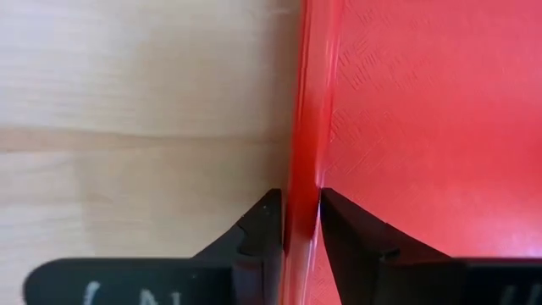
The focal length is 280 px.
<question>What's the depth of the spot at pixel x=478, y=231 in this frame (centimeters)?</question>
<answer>12.9 cm.</answer>
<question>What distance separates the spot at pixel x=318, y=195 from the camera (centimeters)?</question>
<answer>10.0 cm.</answer>
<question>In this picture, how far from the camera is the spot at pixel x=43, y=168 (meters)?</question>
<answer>0.086 m.</answer>
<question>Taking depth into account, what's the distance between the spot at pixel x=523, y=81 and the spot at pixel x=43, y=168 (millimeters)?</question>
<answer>185 mm.</answer>
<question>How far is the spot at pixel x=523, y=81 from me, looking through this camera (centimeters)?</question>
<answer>11.5 cm.</answer>
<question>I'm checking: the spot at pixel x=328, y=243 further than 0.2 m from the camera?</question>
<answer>No.</answer>
